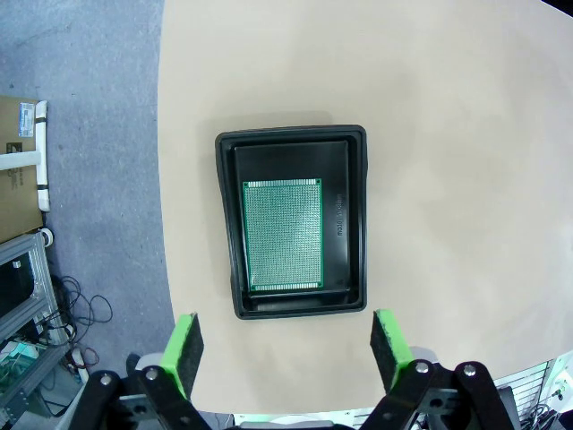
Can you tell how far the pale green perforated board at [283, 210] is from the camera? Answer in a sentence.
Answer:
It's about 325 mm away.
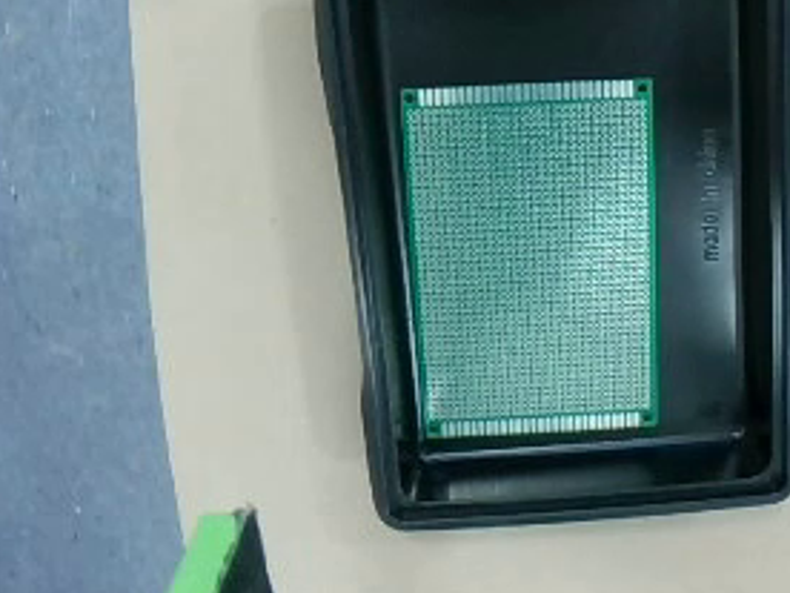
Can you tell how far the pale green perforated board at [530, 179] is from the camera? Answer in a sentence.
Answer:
It's about 325 mm away.
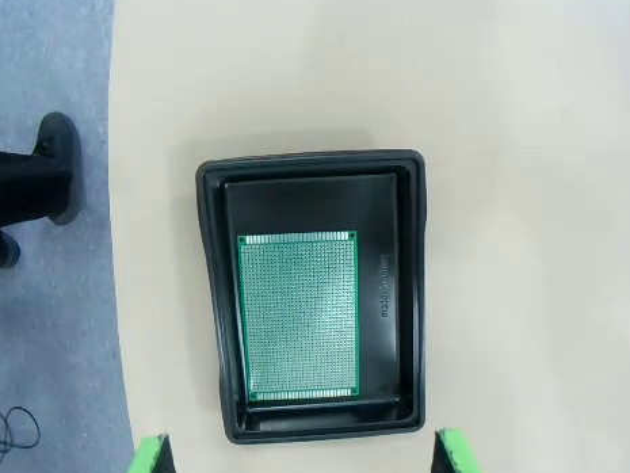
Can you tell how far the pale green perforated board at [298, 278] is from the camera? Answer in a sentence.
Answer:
It's about 325 mm away.
